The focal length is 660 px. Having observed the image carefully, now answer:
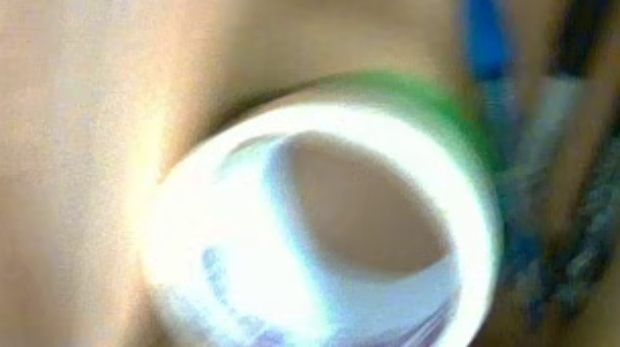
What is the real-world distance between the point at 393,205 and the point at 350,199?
17 millimetres

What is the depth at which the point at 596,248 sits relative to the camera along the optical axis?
22.7cm

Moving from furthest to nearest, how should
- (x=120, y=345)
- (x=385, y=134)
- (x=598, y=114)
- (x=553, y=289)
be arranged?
(x=120, y=345) > (x=553, y=289) > (x=598, y=114) > (x=385, y=134)

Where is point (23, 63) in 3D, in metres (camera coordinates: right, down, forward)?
(-0.117, -0.045, 0.285)

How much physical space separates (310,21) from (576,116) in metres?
0.101

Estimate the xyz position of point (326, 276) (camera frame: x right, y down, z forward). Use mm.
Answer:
(7, 39, 254)

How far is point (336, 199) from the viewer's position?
0.258 meters

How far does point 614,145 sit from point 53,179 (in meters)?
0.231

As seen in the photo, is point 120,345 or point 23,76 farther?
point 120,345

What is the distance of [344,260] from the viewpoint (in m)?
0.264

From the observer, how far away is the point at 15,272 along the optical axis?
0.326m

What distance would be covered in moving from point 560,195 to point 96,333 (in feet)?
0.727

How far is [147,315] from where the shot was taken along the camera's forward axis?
0.311m

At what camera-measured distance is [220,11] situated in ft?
0.819

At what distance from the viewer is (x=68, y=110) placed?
286mm

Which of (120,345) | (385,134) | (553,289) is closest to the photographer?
(385,134)

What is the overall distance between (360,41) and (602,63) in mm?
84

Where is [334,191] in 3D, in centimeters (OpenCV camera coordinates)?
(1.0, 0.7, 25.7)

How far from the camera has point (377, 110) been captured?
0.175m

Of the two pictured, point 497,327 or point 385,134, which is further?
point 497,327

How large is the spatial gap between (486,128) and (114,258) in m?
0.175

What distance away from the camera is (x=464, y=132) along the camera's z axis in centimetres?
23.3

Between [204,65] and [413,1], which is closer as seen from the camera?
[413,1]
